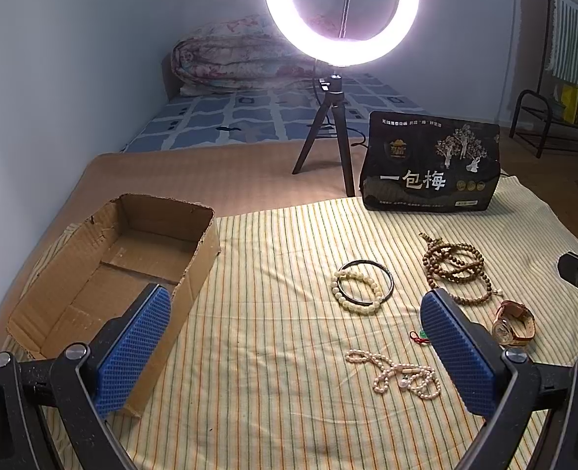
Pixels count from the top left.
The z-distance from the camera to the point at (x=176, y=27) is 43 inches.
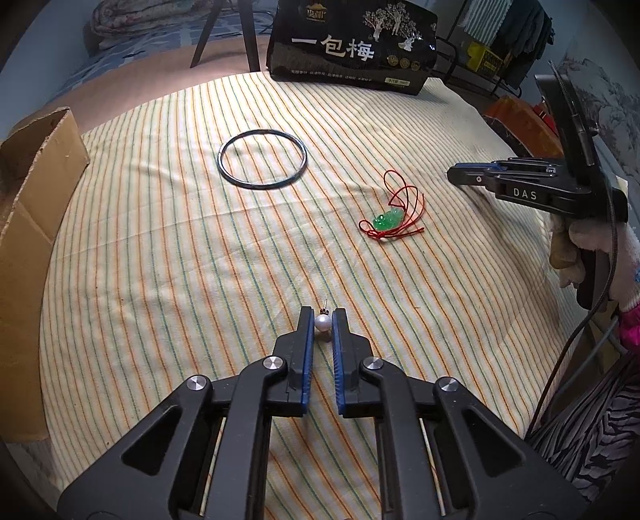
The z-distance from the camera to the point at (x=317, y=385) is 4 inches.
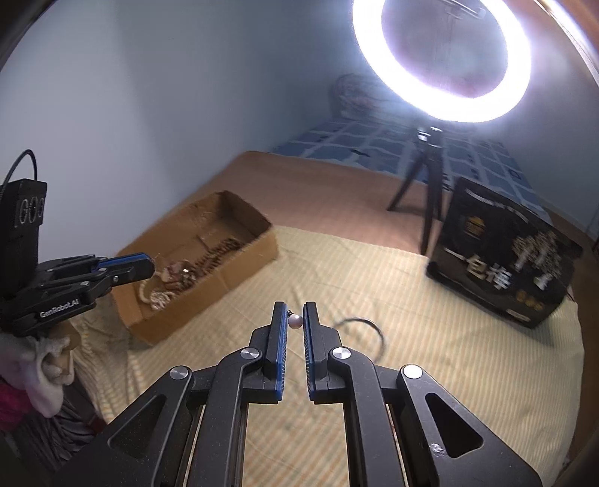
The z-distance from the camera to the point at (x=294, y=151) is 29 inches.
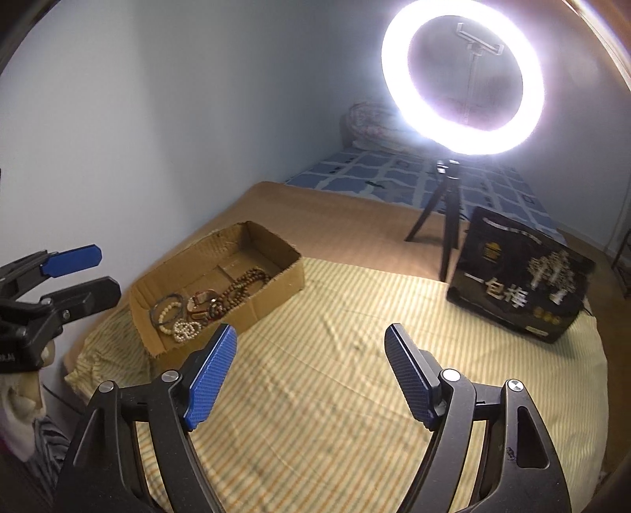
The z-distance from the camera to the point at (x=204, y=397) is 3 inches.
